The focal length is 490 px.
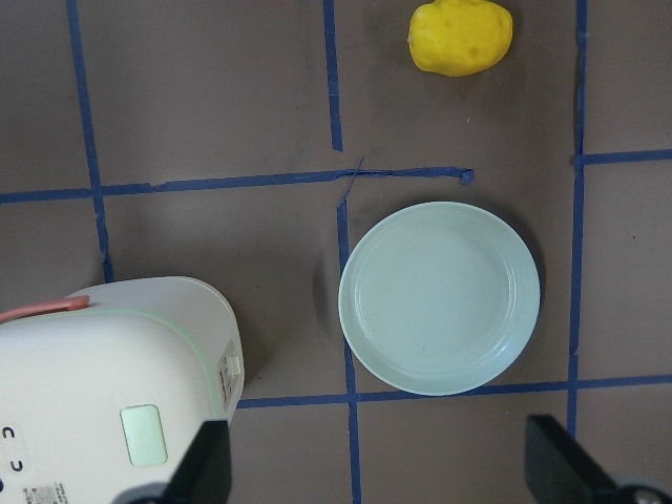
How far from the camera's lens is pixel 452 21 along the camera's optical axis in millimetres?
405

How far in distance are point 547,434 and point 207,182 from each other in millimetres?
418

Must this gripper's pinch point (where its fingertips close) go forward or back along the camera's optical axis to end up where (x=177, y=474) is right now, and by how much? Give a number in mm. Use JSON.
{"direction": "back", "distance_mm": 45}

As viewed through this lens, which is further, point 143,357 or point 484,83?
point 484,83

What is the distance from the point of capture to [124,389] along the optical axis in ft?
1.073

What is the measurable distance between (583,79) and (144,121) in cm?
42.7

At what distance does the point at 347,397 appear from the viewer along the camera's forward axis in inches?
20.68

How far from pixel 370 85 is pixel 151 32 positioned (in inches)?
8.40

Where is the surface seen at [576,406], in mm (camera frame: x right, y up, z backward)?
(255, -172, -526)

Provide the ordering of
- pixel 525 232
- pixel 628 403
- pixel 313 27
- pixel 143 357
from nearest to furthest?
pixel 143 357 → pixel 313 27 → pixel 525 232 → pixel 628 403

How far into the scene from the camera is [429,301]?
0.497m

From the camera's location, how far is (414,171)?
18.96 inches

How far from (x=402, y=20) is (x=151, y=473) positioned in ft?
1.421

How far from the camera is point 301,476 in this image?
542 mm

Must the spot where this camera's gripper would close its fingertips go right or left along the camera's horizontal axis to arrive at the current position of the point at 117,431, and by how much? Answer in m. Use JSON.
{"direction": "left", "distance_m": 0.165}

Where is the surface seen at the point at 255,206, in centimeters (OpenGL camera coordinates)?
(-8.7, 4.3, -48.9)

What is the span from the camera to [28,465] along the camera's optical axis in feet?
1.098

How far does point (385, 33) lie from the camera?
45.8 centimetres

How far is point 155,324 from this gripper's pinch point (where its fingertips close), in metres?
0.233

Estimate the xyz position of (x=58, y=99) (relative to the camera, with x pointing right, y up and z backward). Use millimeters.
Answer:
(-277, 146, -471)

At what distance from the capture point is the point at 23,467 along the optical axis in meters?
0.335

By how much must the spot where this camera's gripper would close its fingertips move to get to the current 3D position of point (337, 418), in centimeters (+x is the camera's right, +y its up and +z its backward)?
(-1.6, -12.5, -37.0)

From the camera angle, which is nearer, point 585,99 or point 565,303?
point 585,99

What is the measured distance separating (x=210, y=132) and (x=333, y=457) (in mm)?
370

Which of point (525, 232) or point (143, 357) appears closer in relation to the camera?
point (143, 357)

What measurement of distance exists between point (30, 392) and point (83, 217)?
0.713 ft

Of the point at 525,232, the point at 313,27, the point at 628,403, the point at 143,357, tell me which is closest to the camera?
the point at 143,357
